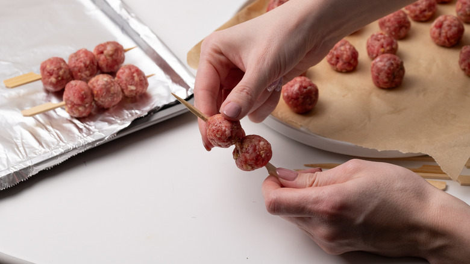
At its longest, the skewer resting on foil at (29, 77) measures roughly 14 centimeters.
From the image, the width of the skewer resting on foil at (29, 77) is estimated at 1 centimeter.
The raw meatball at (252, 152) measures 3 centimeters across.
The straight-line distance between the skewer resting on foil at (29, 77) and the raw meatball at (252, 152) is 28 centimeters.
